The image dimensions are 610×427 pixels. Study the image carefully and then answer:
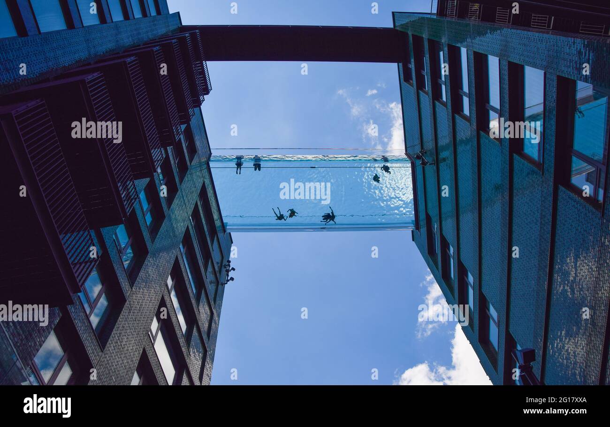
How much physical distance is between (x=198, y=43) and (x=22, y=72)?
9.97 meters

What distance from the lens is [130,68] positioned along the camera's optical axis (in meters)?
9.24

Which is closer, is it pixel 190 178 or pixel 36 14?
pixel 36 14

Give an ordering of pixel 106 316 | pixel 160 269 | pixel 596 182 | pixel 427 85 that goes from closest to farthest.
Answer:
pixel 596 182 → pixel 106 316 → pixel 160 269 → pixel 427 85

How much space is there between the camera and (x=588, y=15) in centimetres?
793

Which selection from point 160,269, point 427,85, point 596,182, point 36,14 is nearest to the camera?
point 596,182

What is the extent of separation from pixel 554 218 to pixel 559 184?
0.74 m

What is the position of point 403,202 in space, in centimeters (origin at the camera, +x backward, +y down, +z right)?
(-1911, -53, 477)

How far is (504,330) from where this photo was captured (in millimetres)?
10938

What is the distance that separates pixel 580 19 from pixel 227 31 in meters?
14.8

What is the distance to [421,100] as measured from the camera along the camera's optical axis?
661 inches

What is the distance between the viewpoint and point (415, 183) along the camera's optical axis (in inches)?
741

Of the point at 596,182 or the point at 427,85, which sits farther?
the point at 427,85

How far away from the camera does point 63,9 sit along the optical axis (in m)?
9.34

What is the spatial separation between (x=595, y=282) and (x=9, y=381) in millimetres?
9802

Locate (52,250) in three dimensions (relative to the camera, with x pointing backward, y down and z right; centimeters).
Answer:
(-606, 56, -387)

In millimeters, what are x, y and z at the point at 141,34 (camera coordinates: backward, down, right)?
(-14289, -6484, -5925)

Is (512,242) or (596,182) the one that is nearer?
(596,182)

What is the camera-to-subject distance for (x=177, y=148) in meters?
15.7

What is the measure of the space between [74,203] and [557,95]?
9.06 metres

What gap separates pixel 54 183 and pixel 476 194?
1070 cm

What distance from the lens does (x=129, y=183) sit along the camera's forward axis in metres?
8.88

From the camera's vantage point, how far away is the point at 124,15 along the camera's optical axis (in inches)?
524
